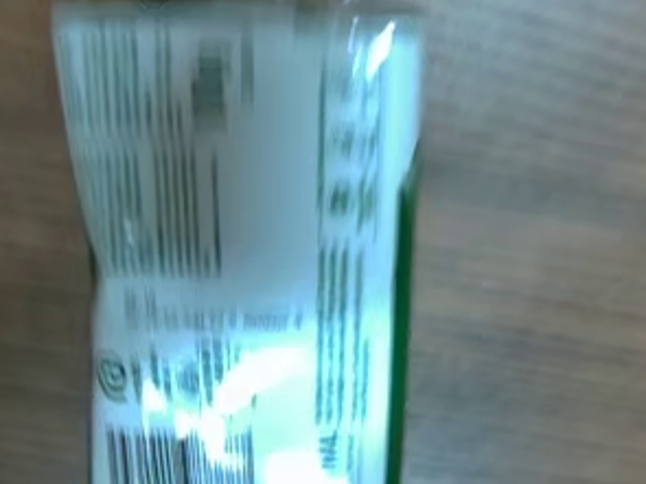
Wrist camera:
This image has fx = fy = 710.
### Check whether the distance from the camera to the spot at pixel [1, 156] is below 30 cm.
Yes.

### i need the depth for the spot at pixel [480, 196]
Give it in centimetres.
About 13.7 cm.

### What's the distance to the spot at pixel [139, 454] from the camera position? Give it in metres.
About 0.115 m.

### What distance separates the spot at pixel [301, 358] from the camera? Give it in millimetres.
About 111 mm.

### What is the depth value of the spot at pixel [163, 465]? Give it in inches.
About 4.6 in.

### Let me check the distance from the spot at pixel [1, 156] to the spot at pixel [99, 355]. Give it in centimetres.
About 4.8 cm.

